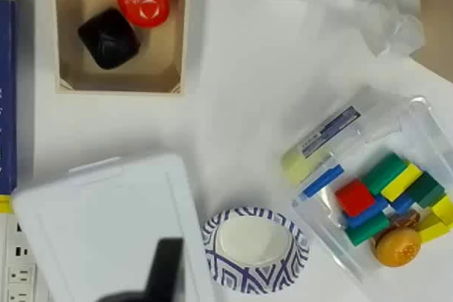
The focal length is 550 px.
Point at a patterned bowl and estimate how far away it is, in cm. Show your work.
Pixel: (261, 277)
Endpoints: (208, 261), (307, 238)
Size in pixels = sqrt((307 - 208)^2 + (261 - 238)^2) = 102 px
Real size ≈ 14.8 cm
Depth = focal length * real size / size in pixels = 550 * 14.8 / 102 = 79.8 cm
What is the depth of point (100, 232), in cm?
68.2
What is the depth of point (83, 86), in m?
0.579
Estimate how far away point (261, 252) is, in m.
0.789
